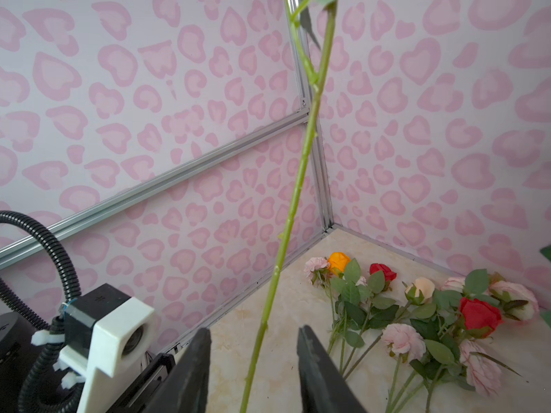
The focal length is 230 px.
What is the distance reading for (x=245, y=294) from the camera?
72.9 centimetres

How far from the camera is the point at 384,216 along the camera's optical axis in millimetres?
726

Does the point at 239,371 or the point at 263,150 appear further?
the point at 263,150

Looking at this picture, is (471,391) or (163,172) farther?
(163,172)

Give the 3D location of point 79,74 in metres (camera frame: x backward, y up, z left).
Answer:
(-0.416, 0.244, 0.385)

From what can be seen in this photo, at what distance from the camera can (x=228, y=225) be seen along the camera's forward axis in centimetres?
69.6

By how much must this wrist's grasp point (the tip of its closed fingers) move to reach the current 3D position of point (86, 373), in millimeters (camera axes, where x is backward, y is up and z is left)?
(-34, -44, 104)

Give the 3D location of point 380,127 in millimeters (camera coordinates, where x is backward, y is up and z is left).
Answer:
(-617, 187, -261)

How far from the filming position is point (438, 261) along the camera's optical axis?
25.77 inches

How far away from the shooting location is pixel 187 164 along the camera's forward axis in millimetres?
548

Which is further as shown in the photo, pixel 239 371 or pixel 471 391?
pixel 239 371

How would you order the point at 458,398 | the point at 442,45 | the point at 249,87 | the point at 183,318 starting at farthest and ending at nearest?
the point at 183,318, the point at 249,87, the point at 442,45, the point at 458,398

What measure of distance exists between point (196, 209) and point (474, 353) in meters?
0.620

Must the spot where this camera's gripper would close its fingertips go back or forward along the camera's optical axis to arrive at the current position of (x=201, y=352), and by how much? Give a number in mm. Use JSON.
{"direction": "back", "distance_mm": 18}

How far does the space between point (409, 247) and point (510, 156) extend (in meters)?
0.312

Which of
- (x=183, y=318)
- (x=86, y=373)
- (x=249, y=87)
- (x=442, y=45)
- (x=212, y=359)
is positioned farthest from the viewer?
(x=183, y=318)

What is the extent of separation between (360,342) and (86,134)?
27.88 inches

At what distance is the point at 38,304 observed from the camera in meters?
0.455

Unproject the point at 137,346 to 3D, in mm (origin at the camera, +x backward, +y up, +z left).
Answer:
(-144, -87, 92)

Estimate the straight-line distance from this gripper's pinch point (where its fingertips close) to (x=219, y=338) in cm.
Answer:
58.7

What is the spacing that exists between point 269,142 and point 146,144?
346mm

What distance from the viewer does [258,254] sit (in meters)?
0.790

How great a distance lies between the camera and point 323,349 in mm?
78

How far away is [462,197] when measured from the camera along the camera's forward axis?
1.797ft

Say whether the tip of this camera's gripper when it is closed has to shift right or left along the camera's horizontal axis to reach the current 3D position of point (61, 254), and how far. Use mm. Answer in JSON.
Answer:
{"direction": "left", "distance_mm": 157}

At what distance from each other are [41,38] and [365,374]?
0.840m

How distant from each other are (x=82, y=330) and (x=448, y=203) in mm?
682
